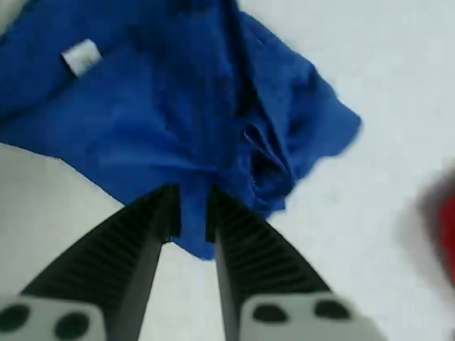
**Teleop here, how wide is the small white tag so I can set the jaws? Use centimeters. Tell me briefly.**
About 1.8cm.

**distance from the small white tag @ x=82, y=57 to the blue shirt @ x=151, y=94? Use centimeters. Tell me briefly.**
Estimated: 4.1cm.

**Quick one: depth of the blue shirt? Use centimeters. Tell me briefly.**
Around 20.3cm.

